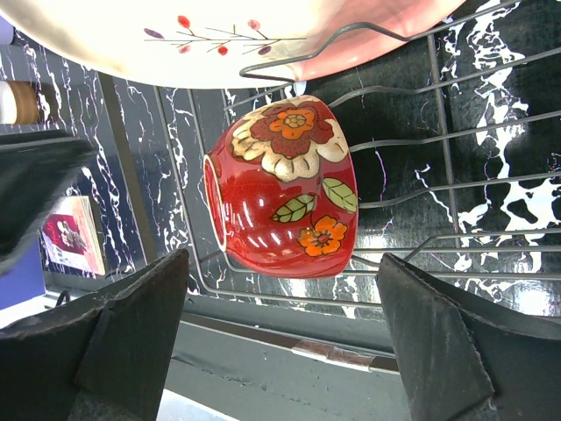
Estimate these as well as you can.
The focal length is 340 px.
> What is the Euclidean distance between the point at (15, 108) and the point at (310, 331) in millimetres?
approximately 563 millimetres
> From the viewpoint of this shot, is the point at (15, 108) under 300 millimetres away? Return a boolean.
false
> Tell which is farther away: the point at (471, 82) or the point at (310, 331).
the point at (310, 331)
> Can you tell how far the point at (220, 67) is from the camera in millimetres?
approximately 227 millimetres
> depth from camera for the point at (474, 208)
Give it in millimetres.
approximately 223 millimetres
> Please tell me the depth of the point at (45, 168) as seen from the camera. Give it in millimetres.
approximately 188 millimetres
